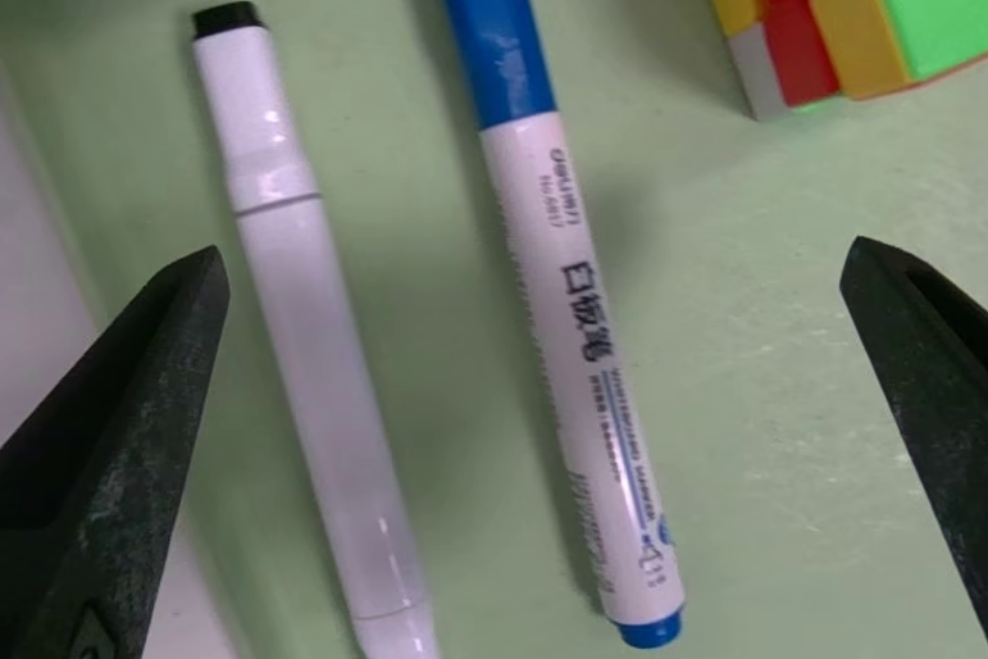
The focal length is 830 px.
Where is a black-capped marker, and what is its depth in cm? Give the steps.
Position in the image: (301, 346)
Endpoints: (285, 387), (367, 363)
Apparent size = sqrt((367 - 285)**2 + (387 - 363)**2) = 85 px
True size ~ 1.6 cm
Distance = focal length * true size / apparent size = 830 * 1.6 / 85 = 15.6 cm
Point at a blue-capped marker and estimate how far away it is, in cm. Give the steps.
Position in the image: (564, 309)
Endpoints: (521, 288), (598, 267)
Apparent size = sqrt((598 - 521)**2 + (288 - 267)**2) = 80 px
True size ~ 1.5 cm
Distance = focal length * true size / apparent size = 830 * 1.5 / 80 = 15.6 cm
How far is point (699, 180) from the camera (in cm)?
16.9
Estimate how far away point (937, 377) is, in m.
0.10
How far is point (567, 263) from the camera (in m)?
0.15
